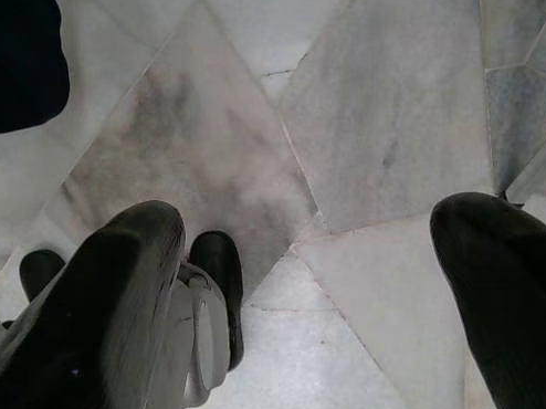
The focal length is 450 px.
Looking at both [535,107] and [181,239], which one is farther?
[535,107]

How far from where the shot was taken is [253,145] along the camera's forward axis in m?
0.626

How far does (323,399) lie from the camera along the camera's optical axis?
62.4 centimetres

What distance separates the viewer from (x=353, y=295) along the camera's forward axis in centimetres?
62.3

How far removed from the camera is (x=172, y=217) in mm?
100

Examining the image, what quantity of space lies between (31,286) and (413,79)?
23.66 inches

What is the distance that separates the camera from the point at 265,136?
2.054ft

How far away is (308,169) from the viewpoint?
0.626 meters

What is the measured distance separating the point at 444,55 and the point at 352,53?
128mm

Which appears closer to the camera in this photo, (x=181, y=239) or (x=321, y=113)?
(x=181, y=239)

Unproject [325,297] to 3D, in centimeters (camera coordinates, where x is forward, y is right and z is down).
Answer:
(62.4, 7.4, 13.1)

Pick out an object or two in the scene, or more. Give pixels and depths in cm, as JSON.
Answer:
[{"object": "marble floor", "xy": [370, 106], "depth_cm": 62.7}]

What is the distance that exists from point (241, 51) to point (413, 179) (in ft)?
0.978

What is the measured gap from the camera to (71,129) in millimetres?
627

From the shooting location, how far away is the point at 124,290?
64mm

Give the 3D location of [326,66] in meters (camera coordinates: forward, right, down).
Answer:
(0.627, 0.074, -0.190)

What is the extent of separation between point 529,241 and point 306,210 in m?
0.553
